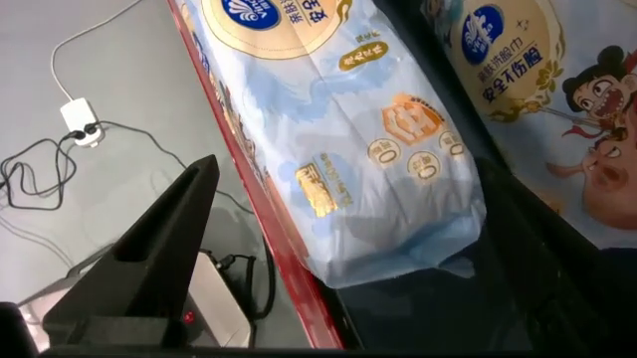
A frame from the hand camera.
Distance from camera: which is greater, the point at (x=414, y=22) or the point at (x=122, y=113)?
The point at (x=122, y=113)
Which is the far one, the point at (x=364, y=325) or the point at (x=559, y=118)?
The point at (x=364, y=325)
What's the camera's distance to the point at (x=387, y=343)?
~197 millimetres
Is the gap between the camera and the point at (x=78, y=258) smaller than 500 millimetres? Answer yes or no.
No
Find the real distance, not the image one, between the point at (x=414, y=22) and the point at (x=387, y=343).
~227 millimetres
Report the depth value at the point at (x=28, y=199).
~1067 millimetres
Judging from the image, how far is the point at (x=364, y=325) from the point at (x=122, y=113)?
~1209 millimetres
Estimate how far the point at (x=559, y=118) lies from the point at (x=28, y=199) in the physical scene.
~1385 millimetres
